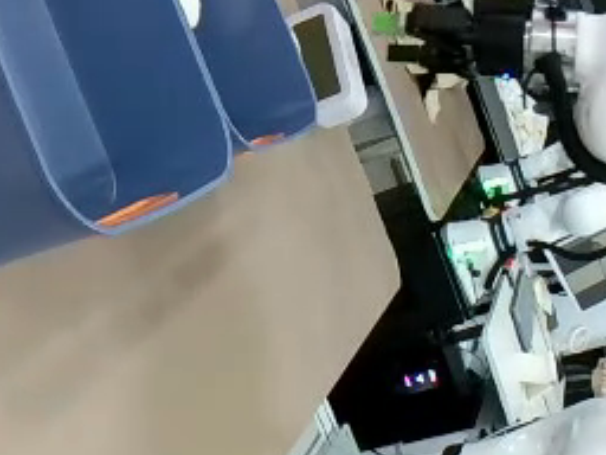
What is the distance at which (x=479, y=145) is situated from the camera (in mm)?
2690

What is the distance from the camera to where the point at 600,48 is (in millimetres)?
844

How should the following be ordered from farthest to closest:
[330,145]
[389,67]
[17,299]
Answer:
[389,67] → [330,145] → [17,299]

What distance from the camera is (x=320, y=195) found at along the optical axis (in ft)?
3.07

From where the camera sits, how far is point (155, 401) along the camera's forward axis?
0.54 m

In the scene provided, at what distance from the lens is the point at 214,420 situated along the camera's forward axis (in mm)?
596

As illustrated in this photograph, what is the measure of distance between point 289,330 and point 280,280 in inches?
1.82

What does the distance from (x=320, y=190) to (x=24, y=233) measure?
58.6 cm

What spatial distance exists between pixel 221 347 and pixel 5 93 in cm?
33.1

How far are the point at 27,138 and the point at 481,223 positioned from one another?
1.73 metres

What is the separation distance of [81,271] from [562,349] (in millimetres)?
2506

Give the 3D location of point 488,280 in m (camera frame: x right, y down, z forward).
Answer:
(0.444, 0.123, 2.024)

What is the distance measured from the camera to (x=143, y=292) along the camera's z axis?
57.0cm

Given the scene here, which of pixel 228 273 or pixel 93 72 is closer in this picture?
pixel 93 72

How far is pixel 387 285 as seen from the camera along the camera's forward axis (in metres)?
1.05

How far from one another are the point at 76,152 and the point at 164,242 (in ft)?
0.36

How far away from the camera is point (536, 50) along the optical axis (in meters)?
0.88

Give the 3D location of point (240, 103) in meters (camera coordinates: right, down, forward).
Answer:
(-0.054, -0.108, 0.738)

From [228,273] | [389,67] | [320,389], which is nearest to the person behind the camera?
[228,273]

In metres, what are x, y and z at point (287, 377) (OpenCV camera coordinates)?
(-0.013, 0.127, 0.722)

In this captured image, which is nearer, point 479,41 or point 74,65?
point 74,65

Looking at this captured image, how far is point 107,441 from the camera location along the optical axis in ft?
1.58
